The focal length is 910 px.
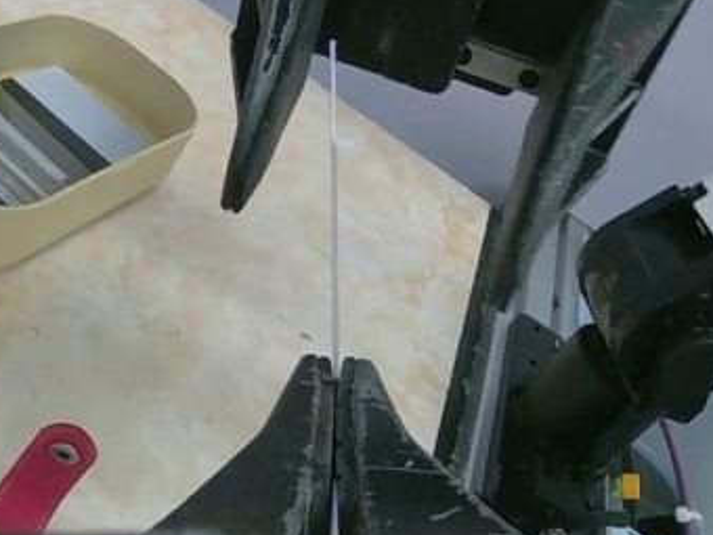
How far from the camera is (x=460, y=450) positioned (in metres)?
0.470

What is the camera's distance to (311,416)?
0.372 ft

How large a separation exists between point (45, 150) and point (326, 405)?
1.093 ft

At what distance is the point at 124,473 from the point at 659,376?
0.815 feet

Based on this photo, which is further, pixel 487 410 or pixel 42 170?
pixel 487 410

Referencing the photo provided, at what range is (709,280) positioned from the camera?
1.363 ft

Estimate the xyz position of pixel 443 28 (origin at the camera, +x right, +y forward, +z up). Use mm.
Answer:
(22, 232, 61)

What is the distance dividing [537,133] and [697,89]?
58.6 cm

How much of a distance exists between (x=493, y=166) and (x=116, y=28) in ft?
1.137

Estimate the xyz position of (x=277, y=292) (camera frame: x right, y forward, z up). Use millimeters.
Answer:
(-42, 484, -13)

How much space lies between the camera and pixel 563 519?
45.9 cm

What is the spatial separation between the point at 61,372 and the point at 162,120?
0.594ft

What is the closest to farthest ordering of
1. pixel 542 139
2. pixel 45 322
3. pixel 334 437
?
pixel 334 437 → pixel 542 139 → pixel 45 322

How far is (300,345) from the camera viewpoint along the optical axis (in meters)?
0.463

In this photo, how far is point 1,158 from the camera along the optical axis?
388 millimetres

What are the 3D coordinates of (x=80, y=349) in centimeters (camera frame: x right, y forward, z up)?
(-11.6, 37.8, -3.4)

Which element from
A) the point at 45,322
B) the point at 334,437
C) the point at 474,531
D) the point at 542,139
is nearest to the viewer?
the point at 474,531

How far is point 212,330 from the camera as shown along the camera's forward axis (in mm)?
433

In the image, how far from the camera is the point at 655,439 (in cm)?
58.9

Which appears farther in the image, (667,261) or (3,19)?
(3,19)

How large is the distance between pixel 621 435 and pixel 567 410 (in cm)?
3.0

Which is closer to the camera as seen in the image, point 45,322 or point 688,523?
point 45,322

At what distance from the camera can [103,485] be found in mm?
337
